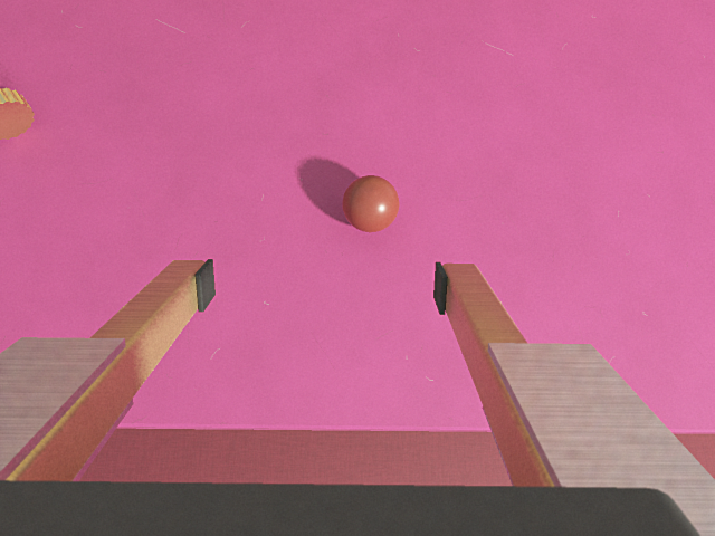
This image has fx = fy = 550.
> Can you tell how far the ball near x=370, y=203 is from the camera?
38.9 cm
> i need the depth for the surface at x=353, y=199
39.4 cm
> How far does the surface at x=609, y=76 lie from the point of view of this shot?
49.8 cm
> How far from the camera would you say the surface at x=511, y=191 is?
45.0 cm
